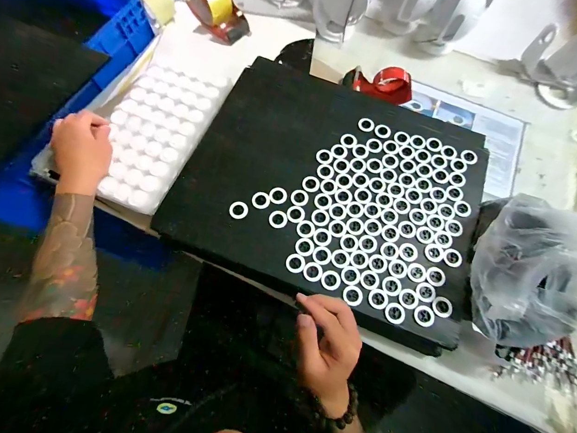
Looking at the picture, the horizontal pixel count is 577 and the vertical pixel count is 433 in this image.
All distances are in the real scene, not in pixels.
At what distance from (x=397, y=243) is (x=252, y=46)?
0.543 metres

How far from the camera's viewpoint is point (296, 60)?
621 millimetres

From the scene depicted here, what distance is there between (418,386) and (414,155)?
0.454m

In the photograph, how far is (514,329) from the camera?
389mm

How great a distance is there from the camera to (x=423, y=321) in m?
0.396

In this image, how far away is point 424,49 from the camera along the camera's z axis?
0.651 metres

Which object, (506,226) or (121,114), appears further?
(121,114)

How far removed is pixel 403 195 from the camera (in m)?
0.459

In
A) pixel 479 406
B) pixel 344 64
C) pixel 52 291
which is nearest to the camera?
pixel 52 291

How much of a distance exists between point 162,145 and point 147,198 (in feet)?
0.340

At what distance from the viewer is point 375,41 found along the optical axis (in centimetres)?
65.3

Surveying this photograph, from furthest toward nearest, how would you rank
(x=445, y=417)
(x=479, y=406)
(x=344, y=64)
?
(x=344, y=64)
(x=445, y=417)
(x=479, y=406)

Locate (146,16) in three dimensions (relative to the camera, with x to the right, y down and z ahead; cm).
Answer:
(-32.0, -45.0, 60.7)

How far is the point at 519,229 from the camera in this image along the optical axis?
38.0cm

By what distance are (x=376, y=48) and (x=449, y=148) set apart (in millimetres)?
329

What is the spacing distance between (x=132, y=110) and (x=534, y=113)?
863mm

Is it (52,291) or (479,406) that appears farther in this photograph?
(479,406)

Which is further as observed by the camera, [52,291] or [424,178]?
[424,178]

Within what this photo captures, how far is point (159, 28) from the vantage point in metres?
0.635

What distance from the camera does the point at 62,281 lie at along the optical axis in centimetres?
38.4

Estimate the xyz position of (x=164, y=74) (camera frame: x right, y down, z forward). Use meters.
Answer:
(-0.244, -0.279, 0.531)

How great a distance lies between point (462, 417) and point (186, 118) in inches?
28.25

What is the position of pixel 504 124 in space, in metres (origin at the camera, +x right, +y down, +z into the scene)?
(0.478, -0.203, 0.596)
